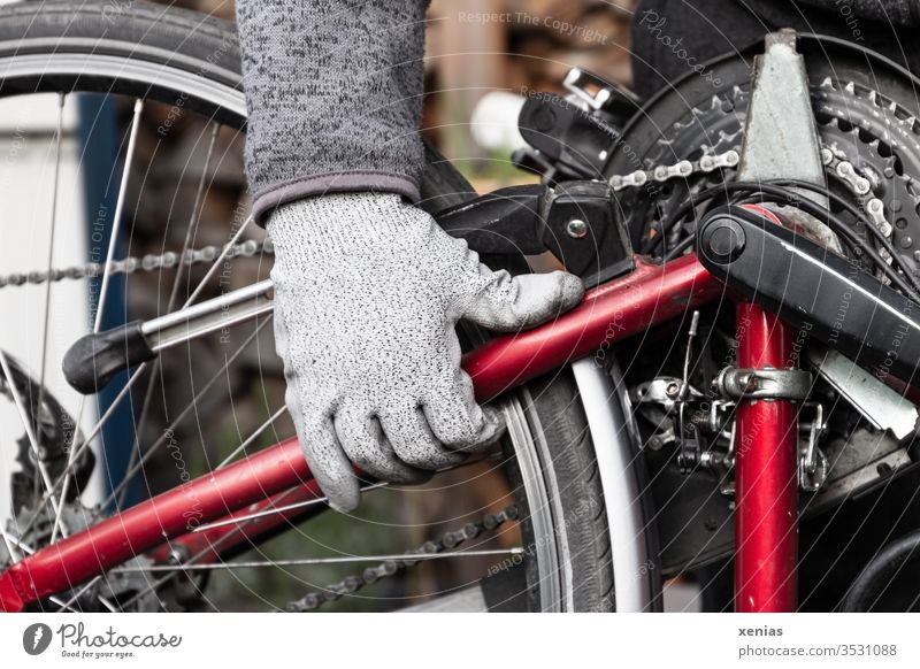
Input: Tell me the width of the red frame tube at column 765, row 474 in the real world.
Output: 3.1 centimetres
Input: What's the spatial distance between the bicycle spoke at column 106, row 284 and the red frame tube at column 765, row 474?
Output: 39.0 centimetres
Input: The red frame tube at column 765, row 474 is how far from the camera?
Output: 84.0 centimetres
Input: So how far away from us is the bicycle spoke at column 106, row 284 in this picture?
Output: 97.4 centimetres
